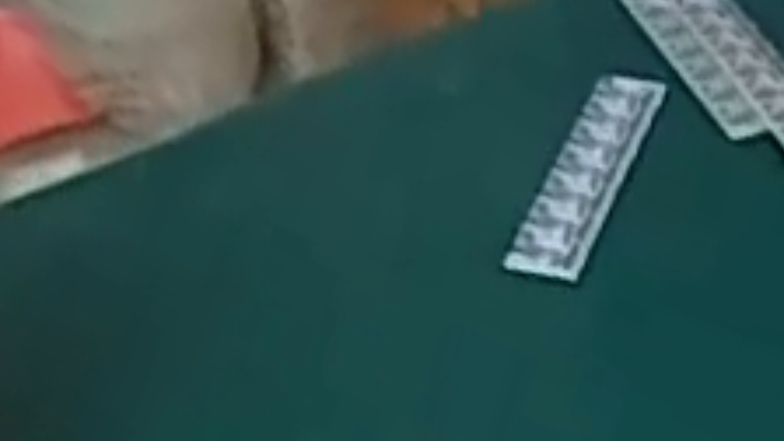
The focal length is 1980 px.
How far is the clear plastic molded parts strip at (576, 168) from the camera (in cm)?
114.2
